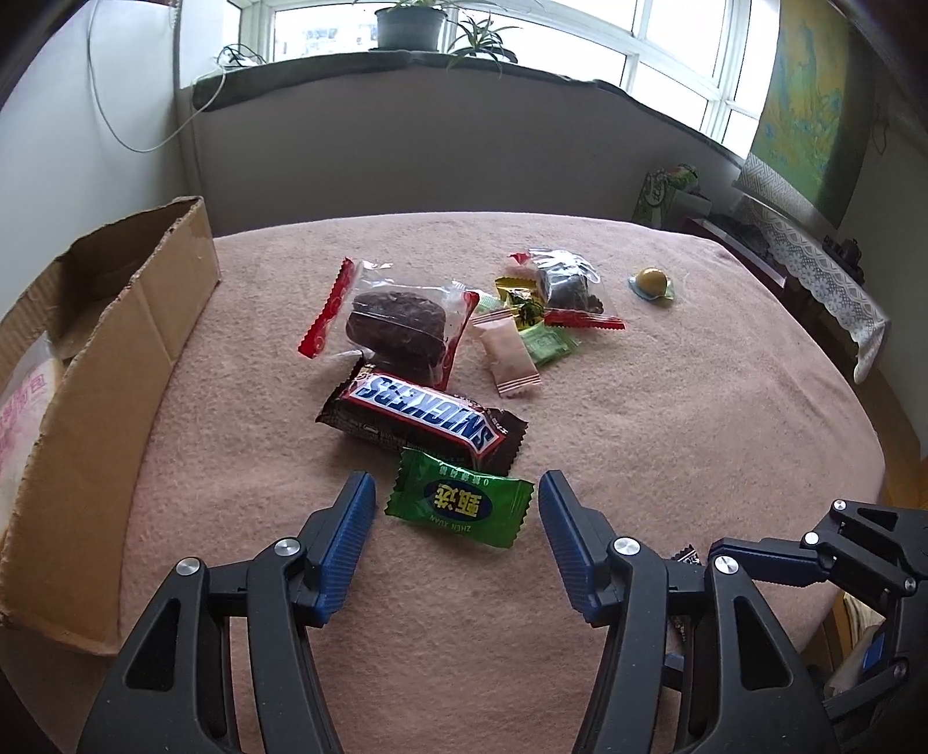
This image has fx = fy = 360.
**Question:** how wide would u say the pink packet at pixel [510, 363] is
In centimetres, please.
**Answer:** 2.1cm

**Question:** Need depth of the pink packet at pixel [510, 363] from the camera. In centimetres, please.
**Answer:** 16.9cm

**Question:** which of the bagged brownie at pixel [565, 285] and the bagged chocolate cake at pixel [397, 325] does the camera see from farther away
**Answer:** the bagged brownie

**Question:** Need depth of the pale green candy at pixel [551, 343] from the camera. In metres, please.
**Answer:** 0.187m

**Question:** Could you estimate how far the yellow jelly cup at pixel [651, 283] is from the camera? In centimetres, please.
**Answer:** 24.3cm

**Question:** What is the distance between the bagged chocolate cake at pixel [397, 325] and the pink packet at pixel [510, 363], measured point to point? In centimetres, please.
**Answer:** 5.7cm

